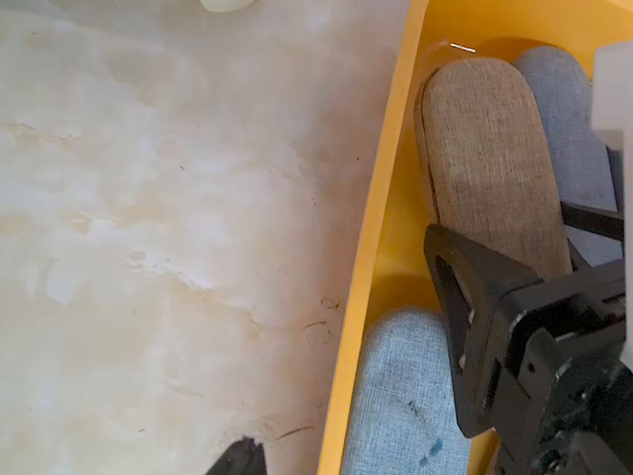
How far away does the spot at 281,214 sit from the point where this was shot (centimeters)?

About 27.0 cm.

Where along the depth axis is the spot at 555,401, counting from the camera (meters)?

About 0.145 m.

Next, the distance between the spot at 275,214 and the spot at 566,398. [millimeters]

About 165 mm.

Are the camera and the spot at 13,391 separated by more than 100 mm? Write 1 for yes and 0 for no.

1

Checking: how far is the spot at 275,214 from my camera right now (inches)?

About 10.6 in.

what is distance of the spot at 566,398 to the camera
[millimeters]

About 145 mm.

